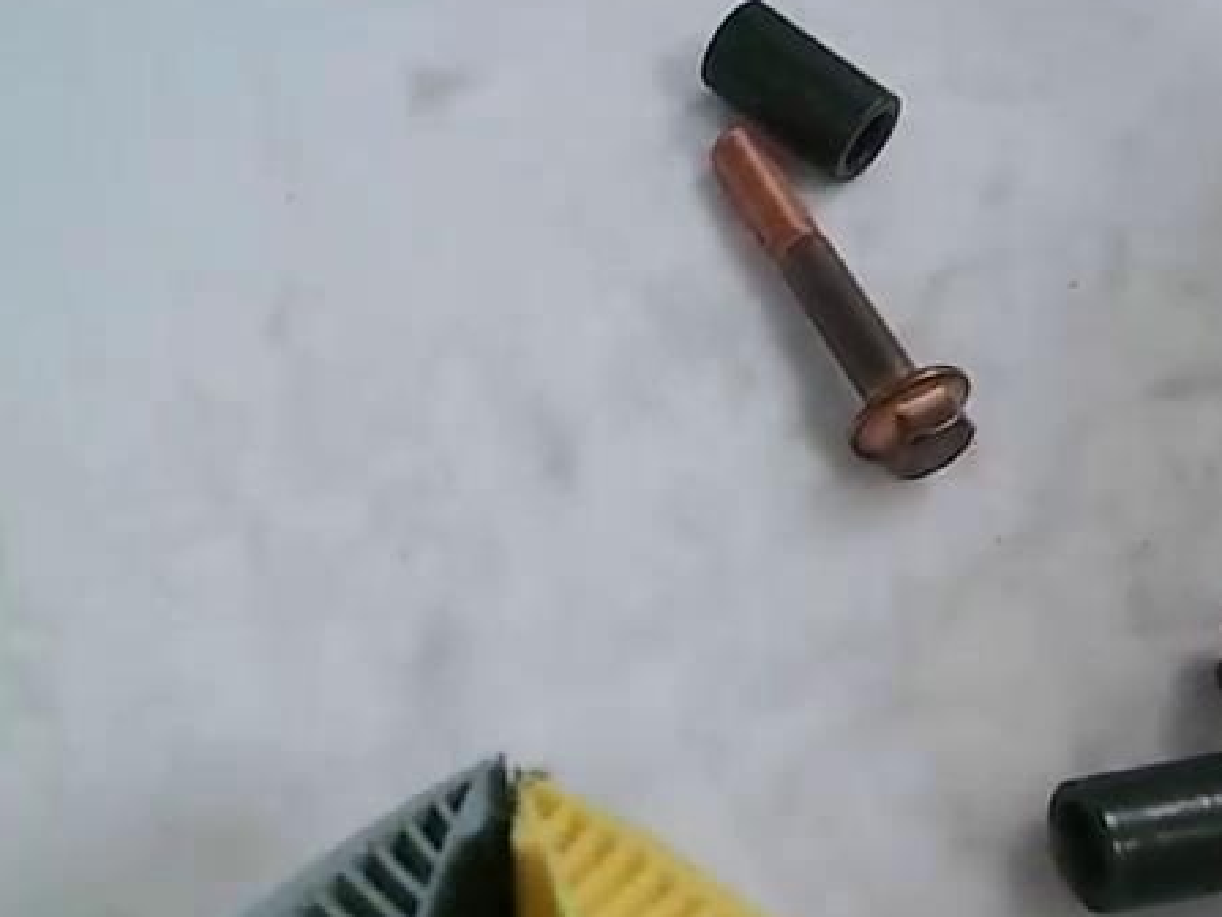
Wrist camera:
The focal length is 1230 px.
Prompt: Please report the distance between the lens and the worktop.
Response: Approximately 23.5 cm

Prompt: the depth at the loose bolt?
Response: Approximately 22.1 cm

Prompt: How far into the scene is the loose sleeve, counting from the camera?
Response: Approximately 23.9 cm

Prompt: Measure the loose sleeve for me, longest side.
Response: Approximately 4.1 cm

